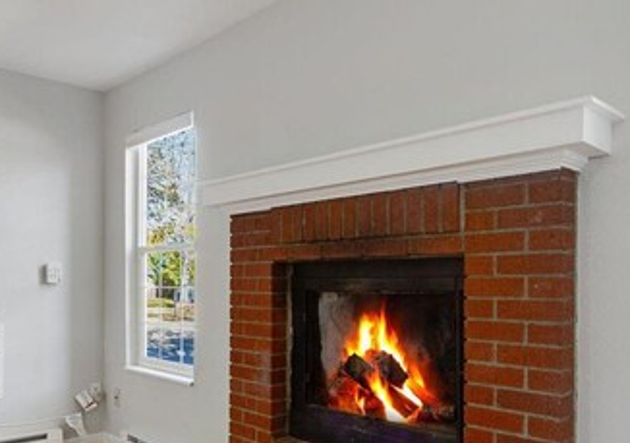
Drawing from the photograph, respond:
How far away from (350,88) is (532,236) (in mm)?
1104

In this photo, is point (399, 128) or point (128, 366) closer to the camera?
point (399, 128)

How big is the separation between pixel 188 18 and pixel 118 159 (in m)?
1.33

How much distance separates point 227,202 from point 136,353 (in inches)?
64.7

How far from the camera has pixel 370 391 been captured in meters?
2.38

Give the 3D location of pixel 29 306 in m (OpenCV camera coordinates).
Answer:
(-1.91, 0.57, 3.82)

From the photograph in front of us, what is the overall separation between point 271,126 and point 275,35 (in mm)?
438

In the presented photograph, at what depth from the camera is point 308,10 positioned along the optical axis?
286 cm

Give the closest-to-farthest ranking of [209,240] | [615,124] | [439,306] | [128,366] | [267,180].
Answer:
1. [615,124]
2. [439,306]
3. [267,180]
4. [209,240]
5. [128,366]

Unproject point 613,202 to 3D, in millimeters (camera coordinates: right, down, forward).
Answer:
(883, -48, 1836)

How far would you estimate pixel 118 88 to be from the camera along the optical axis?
419cm

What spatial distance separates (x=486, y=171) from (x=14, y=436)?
3336 millimetres

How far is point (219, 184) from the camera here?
113 inches

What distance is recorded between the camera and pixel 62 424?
386 cm

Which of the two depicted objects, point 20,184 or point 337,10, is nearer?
point 337,10

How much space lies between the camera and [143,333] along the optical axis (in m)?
3.90

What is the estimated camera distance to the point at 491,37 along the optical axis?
219 centimetres

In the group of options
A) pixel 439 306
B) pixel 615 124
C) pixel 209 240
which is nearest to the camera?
pixel 615 124

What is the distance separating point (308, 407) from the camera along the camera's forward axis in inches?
103

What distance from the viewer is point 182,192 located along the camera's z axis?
11.9 feet

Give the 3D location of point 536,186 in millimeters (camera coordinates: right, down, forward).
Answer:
(670, -97, 1876)

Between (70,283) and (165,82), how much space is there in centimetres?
153

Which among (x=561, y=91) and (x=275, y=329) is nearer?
(x=561, y=91)
